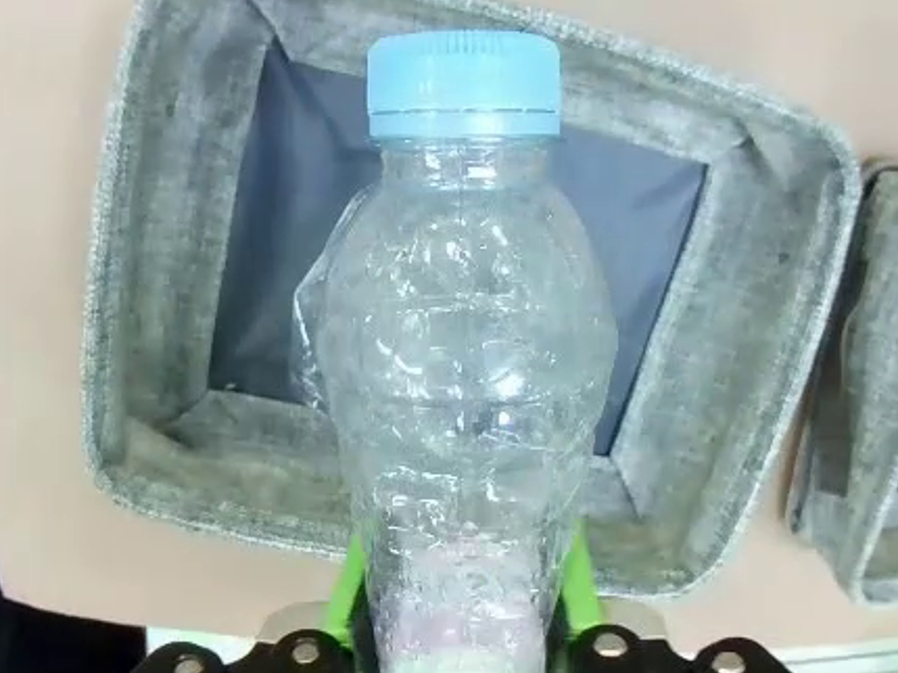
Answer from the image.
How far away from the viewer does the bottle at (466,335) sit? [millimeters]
The depth is 104 millimeters.
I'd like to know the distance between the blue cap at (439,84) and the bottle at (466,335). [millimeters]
Estimated: 35 millimeters.
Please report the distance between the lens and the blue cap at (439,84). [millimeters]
I'd estimate 101 millimeters.
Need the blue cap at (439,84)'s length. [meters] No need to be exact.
Roughly 0.03 meters at its longest.
